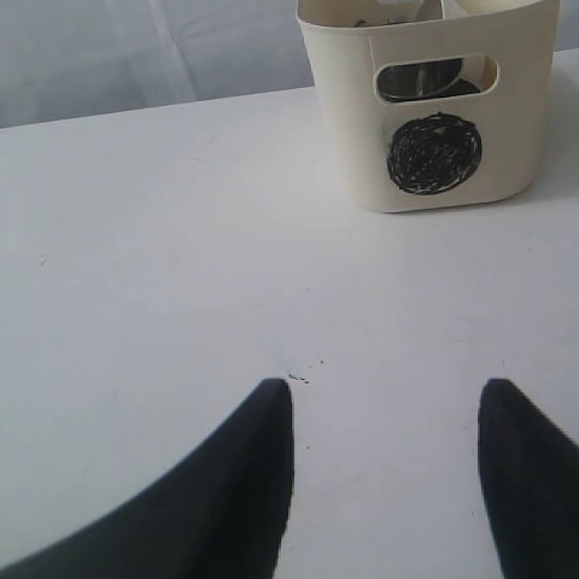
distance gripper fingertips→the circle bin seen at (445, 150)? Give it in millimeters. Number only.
310
